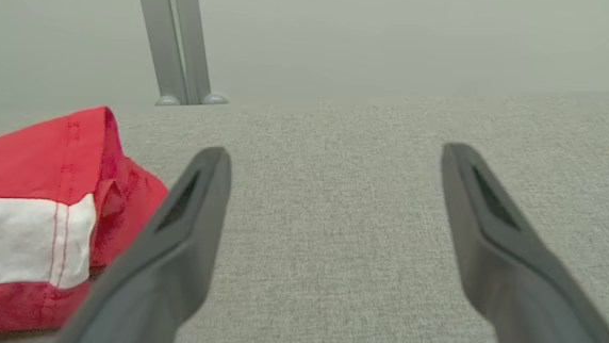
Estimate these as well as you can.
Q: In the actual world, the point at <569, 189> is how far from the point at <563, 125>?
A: 3.9 inches.
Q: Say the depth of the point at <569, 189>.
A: 13.2 inches.
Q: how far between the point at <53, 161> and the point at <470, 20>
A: 24.0 inches.
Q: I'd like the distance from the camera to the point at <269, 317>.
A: 10.1 inches.
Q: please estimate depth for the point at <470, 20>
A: 27.9 inches.
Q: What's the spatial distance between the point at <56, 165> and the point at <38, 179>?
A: 0.5 inches.
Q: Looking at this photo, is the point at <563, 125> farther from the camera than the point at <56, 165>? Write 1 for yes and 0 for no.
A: 1
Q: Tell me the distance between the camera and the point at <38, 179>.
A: 9.5 inches.
